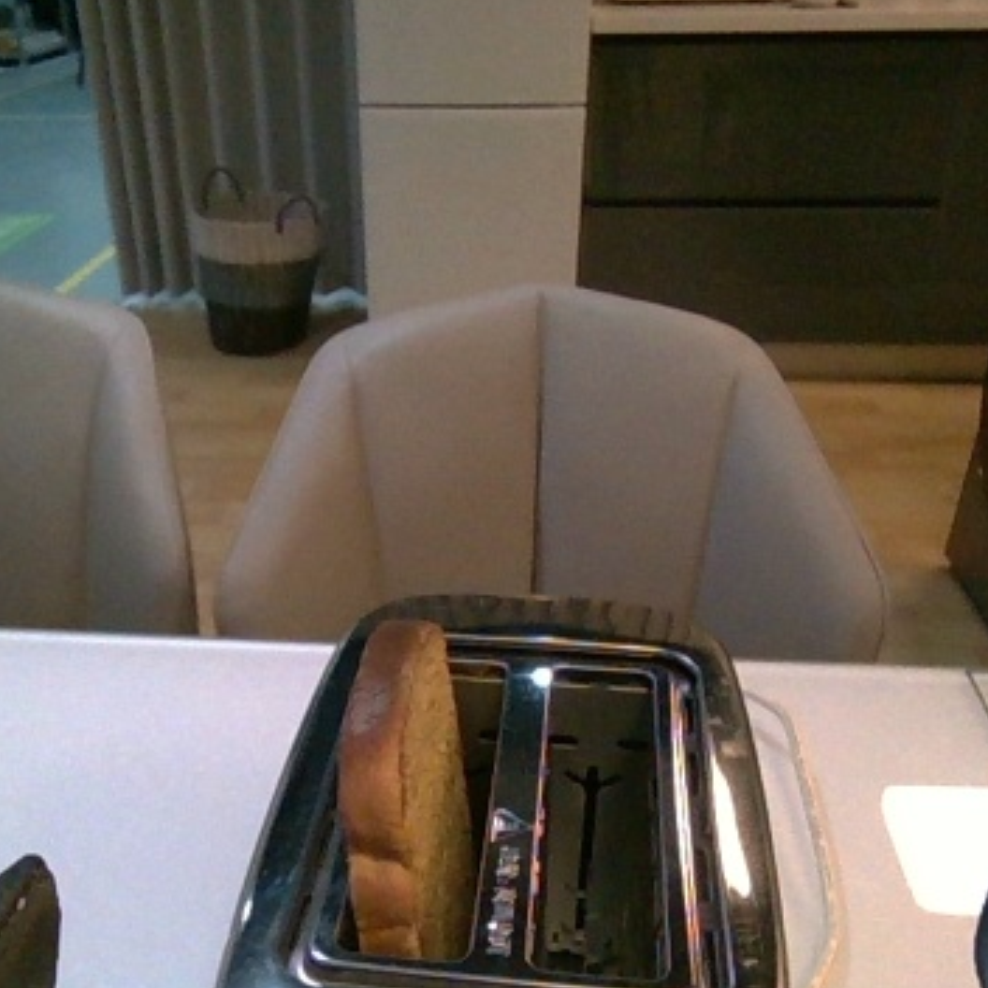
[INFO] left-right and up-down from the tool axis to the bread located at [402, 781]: left by 1.4 cm and down by 11.4 cm
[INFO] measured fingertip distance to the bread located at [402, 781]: 20.7 cm
